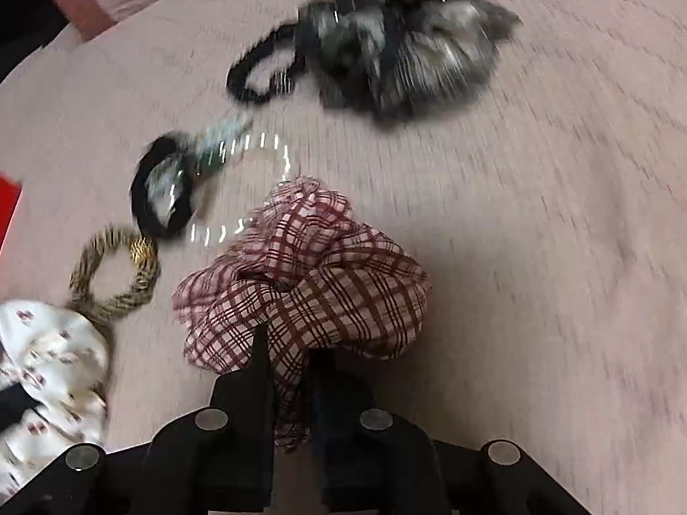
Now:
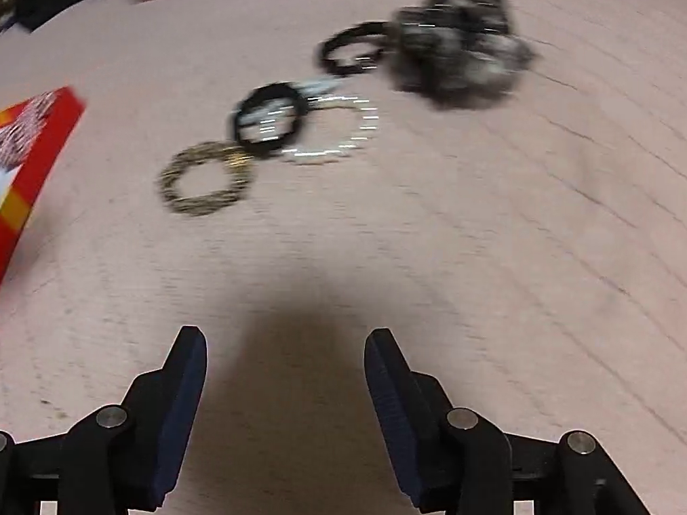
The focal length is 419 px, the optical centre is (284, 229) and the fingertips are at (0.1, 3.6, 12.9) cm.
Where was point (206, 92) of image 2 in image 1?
[118, 156]
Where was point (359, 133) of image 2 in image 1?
[277, 192]
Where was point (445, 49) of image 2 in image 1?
[373, 45]
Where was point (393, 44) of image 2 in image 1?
[312, 49]
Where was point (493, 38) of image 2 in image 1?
[448, 9]
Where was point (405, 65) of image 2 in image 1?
[328, 78]
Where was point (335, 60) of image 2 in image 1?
[251, 86]
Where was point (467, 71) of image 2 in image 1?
[413, 68]
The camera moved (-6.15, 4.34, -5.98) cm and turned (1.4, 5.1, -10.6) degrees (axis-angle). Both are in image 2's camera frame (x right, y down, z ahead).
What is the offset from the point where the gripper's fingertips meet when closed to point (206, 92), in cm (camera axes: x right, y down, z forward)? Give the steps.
Same point in image 1: (118, 156)
Lens distortion: small
With the camera's turn undone = (118, 156) rotated by (-1.4, -5.1, 10.6) degrees = (91, 130)
Disparity in x = 91 - 206 = -115 px
Pixels from centre = 91 - 284 = -193 px
Depth = (focal length * move right - pixels from centre * move ahead) / disparity = (419 * (-6.15) - (-193) * (-5.98)) / (-115) = (-2576.85 - 1154.14) / (-115) = -3730.99 / (-115) = 32.4 cm
Right of the camera ≈ -6.4 cm
Down from the camera ≈ -11.2 cm
From the fingertips = (right, down, depth) - fingertips = (-6.4, -11.2, 32.4) - (0.1, 3.6, 12.9) = (-6.5, -14.8, 19.5) cm
If I closed now, would that point be between the fingertips? no
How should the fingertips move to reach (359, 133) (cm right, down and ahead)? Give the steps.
Same point in image 1: (277, 192)
Lens distortion: small
With the camera's turn undone = (277, 192) rotated by (-1.4, -5.1, 10.6) degrees = (246, 198)
Disparity in x = 246 - 359 = -113 px
Pixels from centre = 246 - 284 = -38 px
Depth = (focal length * move right - pixels from centre * move ahead) / disparity = (419 * (-6.15) - (-38) * (-5.98)) / (-113) = (-2576.85 - 227.24) / (-113) = -2804.09 / (-113) = 24.8 cm
Right of the camera ≈ 4.6 cm
Down from the camera ≈ -5.9 cm
From the fingertips = (right, down, depth) - fingertips = (4.6, -5.9, 24.8) - (0.1, 3.6, 12.9) = (4.5, -9.5, 11.9) cm
If I closed now, would that point be between the fingertips? no
